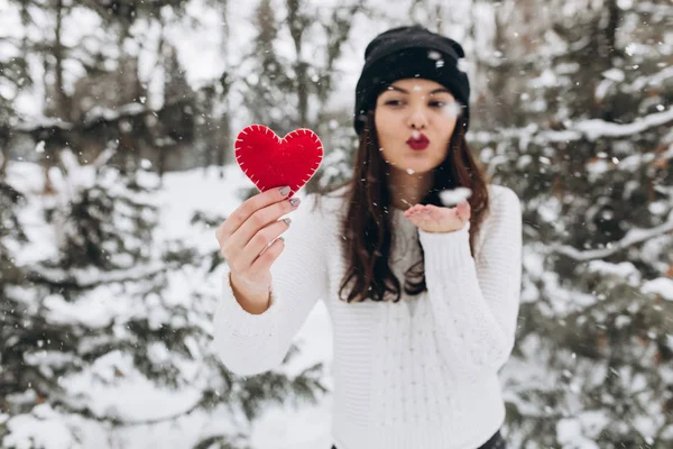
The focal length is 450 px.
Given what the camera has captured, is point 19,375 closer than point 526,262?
Yes

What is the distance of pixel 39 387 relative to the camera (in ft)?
9.48

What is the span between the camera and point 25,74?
8.85 feet

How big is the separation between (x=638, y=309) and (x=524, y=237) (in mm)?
836

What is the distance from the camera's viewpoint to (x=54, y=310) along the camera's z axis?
2.96 meters

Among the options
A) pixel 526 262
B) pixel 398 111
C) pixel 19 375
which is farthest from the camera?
pixel 526 262

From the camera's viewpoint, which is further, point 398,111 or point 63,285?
point 63,285

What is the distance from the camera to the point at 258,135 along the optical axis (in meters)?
1.13

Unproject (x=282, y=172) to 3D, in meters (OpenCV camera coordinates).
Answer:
(-0.14, -0.13, 1.13)

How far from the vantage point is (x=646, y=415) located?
310 centimetres

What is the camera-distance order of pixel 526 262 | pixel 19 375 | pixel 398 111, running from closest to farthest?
pixel 398 111
pixel 19 375
pixel 526 262

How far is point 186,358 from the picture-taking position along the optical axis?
3141mm

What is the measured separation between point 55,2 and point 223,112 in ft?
3.75

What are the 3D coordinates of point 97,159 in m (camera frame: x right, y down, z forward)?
(-1.53, -0.41, 2.91)

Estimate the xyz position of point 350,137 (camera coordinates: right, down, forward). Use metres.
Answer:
(0.10, -0.63, 3.31)

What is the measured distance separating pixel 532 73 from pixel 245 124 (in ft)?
6.86

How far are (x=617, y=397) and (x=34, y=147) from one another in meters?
4.15

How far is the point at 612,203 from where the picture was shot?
315 centimetres

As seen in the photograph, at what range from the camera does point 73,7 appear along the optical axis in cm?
275

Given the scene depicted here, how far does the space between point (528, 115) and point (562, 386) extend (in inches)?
78.4

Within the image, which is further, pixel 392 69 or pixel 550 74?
pixel 550 74

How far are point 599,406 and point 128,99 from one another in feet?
12.7

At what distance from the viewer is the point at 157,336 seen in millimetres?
3074
